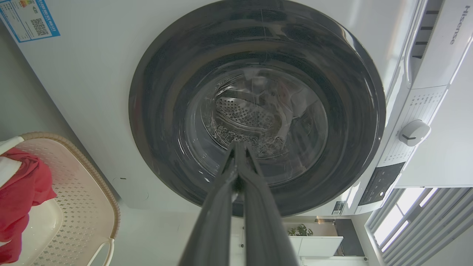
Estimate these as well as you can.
what depth is the white control knob at (414, 132) at
No need to be exact. Use a full sentence.
Looking through the camera, the white control knob at (414, 132) is about 30 cm away.

To grasp the white control knob at (414, 132), what opening width is needed? No need to be exact. Use a full sentence.
A grasp on the white control knob at (414, 132) requires a jaw opening of about 5 cm.

